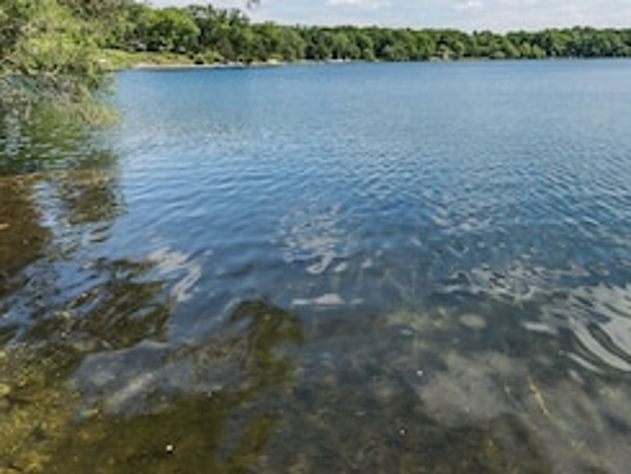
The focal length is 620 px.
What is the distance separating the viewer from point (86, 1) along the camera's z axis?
61.0 feet

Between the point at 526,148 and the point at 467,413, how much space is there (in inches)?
1005

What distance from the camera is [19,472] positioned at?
880 cm

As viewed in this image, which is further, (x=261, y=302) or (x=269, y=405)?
(x=261, y=302)

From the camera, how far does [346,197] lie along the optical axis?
23290mm

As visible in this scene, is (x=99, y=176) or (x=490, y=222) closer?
(x=490, y=222)

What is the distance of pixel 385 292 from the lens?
13.9m

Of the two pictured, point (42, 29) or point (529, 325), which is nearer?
point (529, 325)

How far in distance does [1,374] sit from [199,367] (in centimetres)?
296

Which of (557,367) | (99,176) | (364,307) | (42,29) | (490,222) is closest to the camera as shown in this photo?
(557,367)

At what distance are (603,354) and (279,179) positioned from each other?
1851 centimetres

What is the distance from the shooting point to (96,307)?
1407 centimetres

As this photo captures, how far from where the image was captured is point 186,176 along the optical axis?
28622mm

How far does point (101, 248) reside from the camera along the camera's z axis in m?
18.4

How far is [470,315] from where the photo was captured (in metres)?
12.3

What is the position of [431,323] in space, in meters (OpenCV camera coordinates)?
(2.38, 1.64, 12.14)

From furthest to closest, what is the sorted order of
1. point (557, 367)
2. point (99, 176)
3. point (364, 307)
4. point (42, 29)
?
point (99, 176)
point (42, 29)
point (364, 307)
point (557, 367)

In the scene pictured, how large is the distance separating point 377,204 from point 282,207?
328 centimetres

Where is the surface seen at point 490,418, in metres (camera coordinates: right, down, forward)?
(2.62, 2.59, 9.00)

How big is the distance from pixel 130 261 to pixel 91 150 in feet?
71.5

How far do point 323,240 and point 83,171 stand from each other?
16.6 meters

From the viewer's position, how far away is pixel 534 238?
16.8 meters

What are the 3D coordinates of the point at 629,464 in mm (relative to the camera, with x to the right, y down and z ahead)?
(4074, 2915, 7663)
